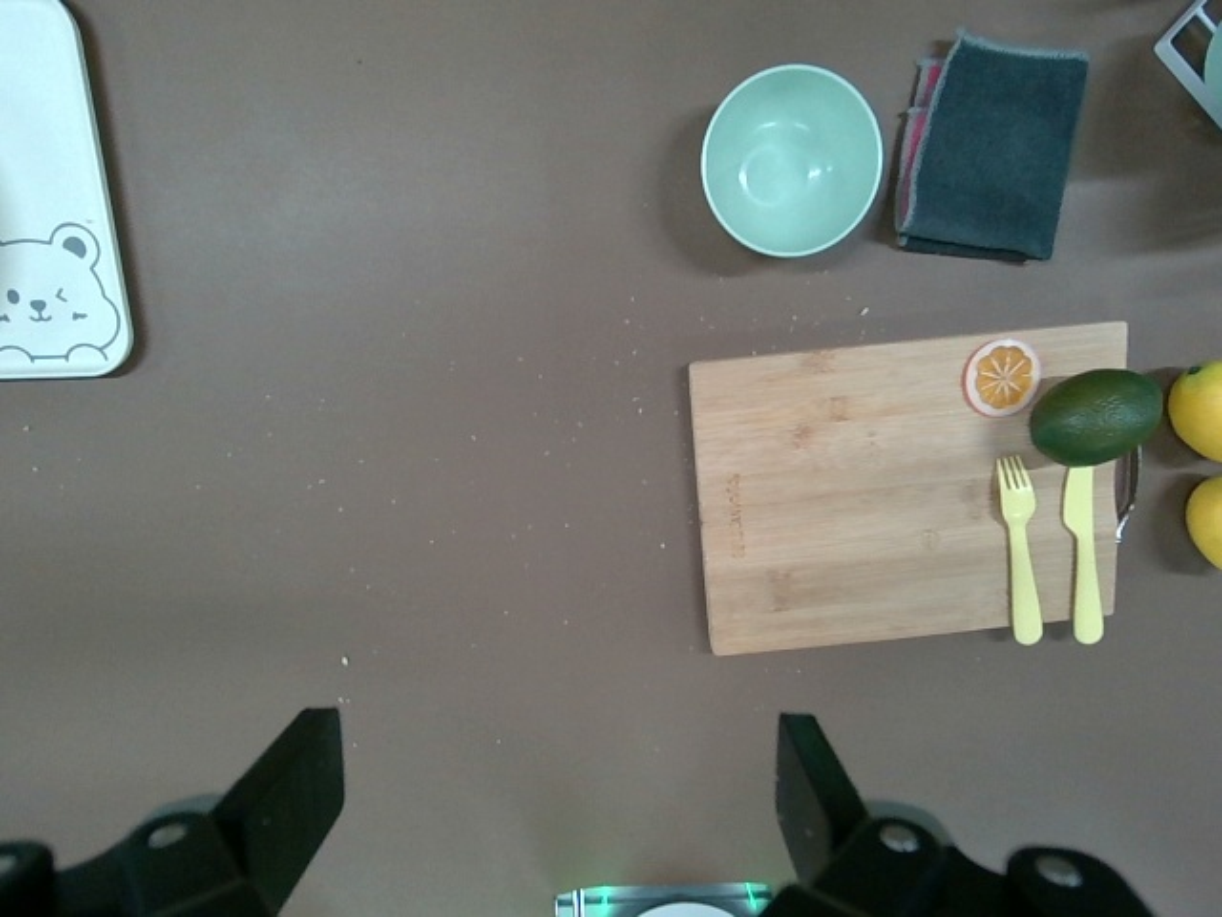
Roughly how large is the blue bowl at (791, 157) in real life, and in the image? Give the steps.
Physical span ≈ 12.0 cm
Opposite edges: (727, 96), (856, 225)
Apparent span = √((856 − 727)² + (225 − 96)²) = 182 px
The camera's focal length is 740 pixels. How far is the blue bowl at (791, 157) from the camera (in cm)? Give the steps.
Distance = focal length × physical span / apparent span = 740 × 12.0 / 182 = 48.8 cm
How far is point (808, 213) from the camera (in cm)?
51.9
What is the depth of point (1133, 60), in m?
0.52
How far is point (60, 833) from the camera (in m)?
0.65
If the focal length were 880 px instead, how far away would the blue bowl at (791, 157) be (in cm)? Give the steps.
Distance = focal length × physical span / apparent span = 880 × 12.0 / 182 = 58.0 cm
